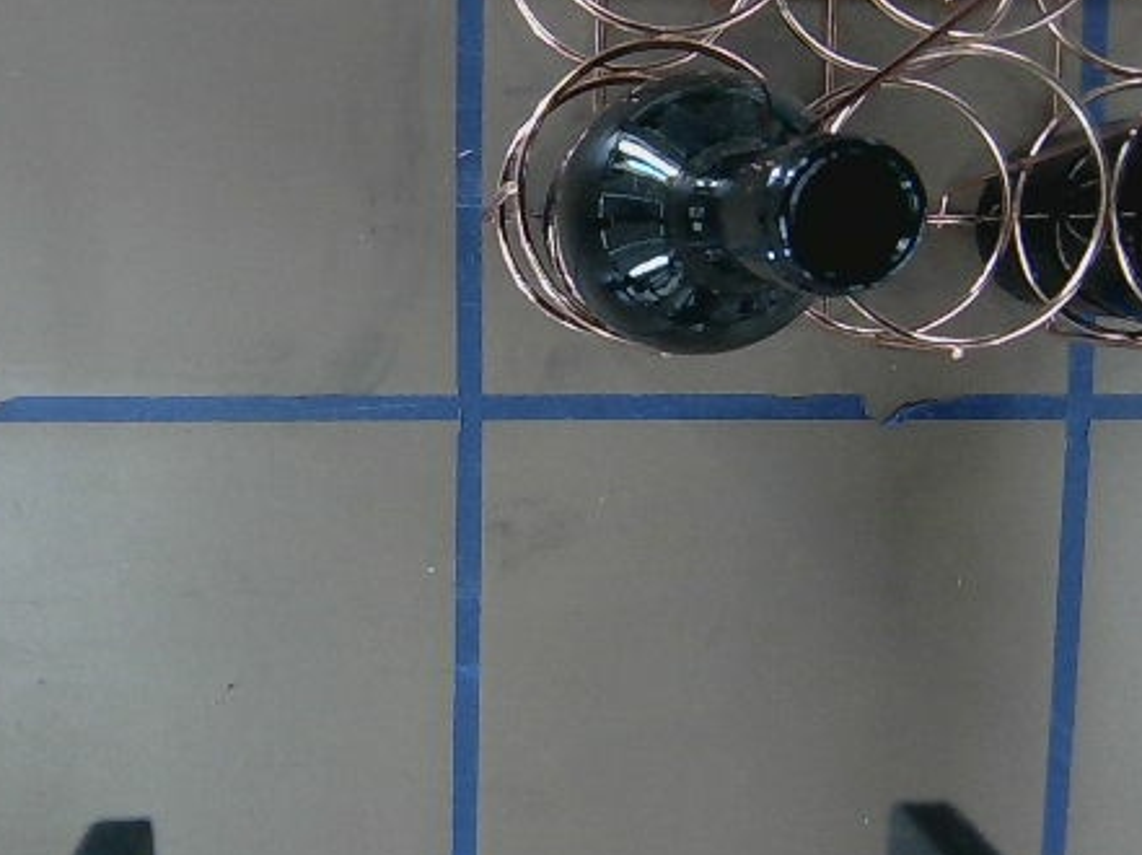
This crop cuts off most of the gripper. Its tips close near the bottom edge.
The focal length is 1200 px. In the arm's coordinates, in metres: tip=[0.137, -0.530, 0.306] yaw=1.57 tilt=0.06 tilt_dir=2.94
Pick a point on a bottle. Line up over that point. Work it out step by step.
Bottle: pixel (705, 213)
Where the gripper would land: (450, 518)
Gap right in the picture ≈ 0.051 m
Gap up in the picture ≈ 0.094 m
Picture right, in the arm's axes = (cos(yaw), sin(yaw)) = (cos(1.57), sin(1.57)) = (0.001, 1.000)
Picture up, in the arm's axes = (-sin(yaw), cos(yaw)) = (-1.000, 0.001)
Move = gap right · picture right + gap up · picture up = 0.051 · (0.001, 1.000) + 0.094 · (-1.000, 0.001) = (-0.094, 0.051) m
Target = tip + move = (0.137, -0.530) + (-0.094, 0.051) = (0.043, -0.479) m
Distance to move = √((-0.094)² + 0.051²) = 0.107 m
Already lined up (within 0.02 m)? 0.107 ≥ 0.02, so no
